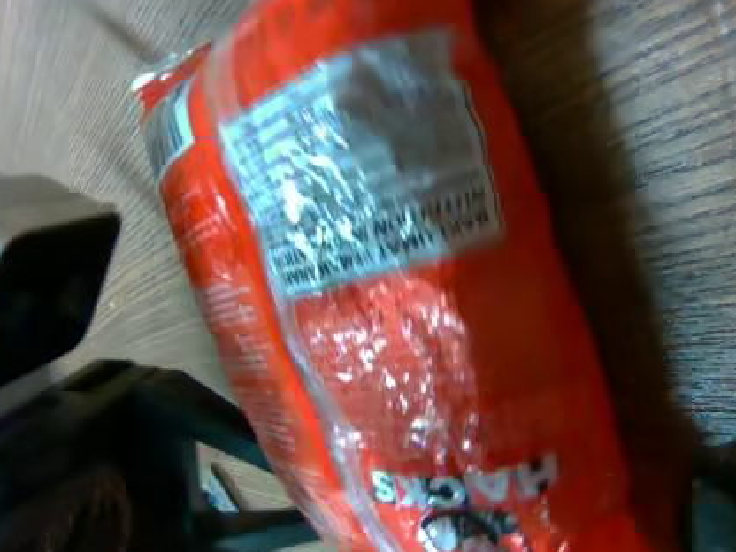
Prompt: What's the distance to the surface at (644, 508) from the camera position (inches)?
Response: 4.0 in.

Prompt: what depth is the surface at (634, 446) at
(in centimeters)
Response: 9.9 cm.

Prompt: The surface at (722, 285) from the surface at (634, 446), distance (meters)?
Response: 0.035 m.

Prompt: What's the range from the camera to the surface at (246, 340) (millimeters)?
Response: 110 mm.

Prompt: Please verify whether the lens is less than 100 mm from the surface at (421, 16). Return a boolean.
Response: True

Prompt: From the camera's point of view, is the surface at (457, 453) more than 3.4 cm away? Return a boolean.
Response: True

